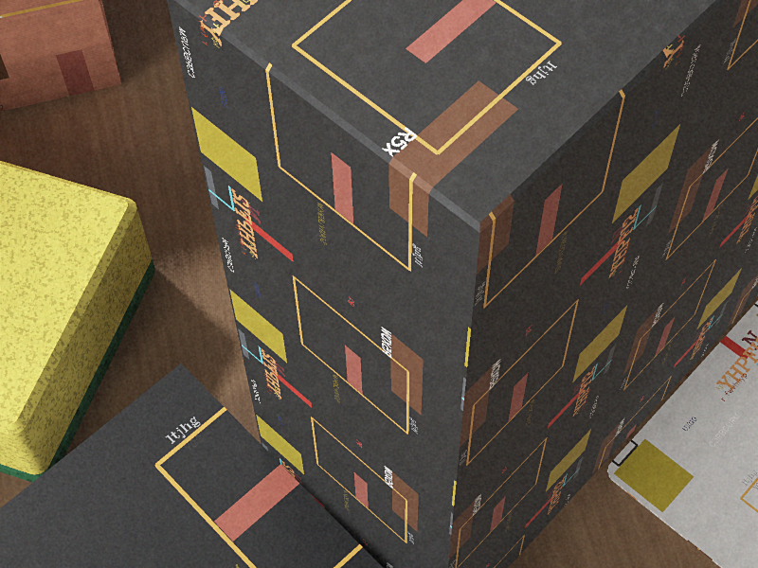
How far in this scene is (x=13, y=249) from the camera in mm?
366

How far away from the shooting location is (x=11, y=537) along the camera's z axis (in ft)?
1.100

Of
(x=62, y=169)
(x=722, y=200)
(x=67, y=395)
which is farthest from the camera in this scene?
(x=62, y=169)

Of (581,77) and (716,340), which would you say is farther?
(716,340)

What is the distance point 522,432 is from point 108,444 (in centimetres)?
12.0

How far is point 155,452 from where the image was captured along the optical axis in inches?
13.61

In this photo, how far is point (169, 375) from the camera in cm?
35.6

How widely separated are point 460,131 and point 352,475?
0.132 metres

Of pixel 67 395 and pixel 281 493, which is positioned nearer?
pixel 281 493

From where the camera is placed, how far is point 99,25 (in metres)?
0.412

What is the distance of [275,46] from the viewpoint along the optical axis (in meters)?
0.198

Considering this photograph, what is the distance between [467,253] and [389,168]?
1.5cm

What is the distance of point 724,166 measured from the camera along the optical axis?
0.872 ft

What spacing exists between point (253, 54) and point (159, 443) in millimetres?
170

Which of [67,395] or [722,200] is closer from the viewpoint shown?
[722,200]

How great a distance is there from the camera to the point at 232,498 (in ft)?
1.114

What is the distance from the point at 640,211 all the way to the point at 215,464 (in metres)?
0.146

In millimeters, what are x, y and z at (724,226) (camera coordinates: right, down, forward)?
(74, -12, 301)

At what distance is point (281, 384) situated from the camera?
298 mm

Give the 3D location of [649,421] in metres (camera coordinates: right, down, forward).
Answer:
(0.073, 0.037, 0.378)

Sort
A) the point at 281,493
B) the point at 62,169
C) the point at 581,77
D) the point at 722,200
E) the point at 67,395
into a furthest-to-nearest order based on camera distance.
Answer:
the point at 62,169 > the point at 67,395 > the point at 281,493 > the point at 722,200 > the point at 581,77

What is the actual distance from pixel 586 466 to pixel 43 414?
5.42 inches

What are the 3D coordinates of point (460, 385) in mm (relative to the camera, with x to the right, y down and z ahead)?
(13, 16, 224)
